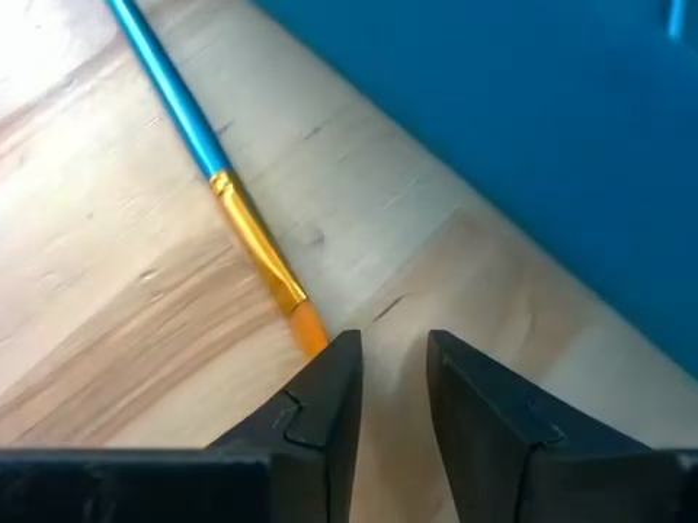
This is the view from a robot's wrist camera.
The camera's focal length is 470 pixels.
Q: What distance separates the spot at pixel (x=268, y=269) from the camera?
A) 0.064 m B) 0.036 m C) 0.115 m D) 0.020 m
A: C
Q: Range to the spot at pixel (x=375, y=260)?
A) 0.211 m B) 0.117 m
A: B
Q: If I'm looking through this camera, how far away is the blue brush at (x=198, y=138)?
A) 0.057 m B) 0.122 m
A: B
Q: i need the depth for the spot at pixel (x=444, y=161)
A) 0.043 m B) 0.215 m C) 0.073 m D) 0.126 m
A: D
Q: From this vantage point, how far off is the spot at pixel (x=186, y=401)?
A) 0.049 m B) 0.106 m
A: B
